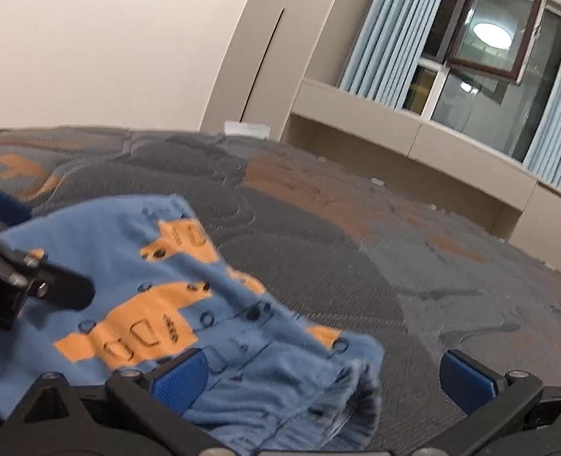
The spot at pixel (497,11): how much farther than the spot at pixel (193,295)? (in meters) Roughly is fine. 1.7 metres
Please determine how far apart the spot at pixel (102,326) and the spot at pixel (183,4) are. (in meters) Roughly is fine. 1.9 metres
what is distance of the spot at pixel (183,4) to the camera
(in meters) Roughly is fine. 1.5 metres
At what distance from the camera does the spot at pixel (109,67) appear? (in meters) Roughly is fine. 1.4 metres
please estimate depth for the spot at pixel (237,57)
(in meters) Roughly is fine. 2.0 metres
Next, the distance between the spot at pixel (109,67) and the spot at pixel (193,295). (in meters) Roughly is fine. 1.6 metres
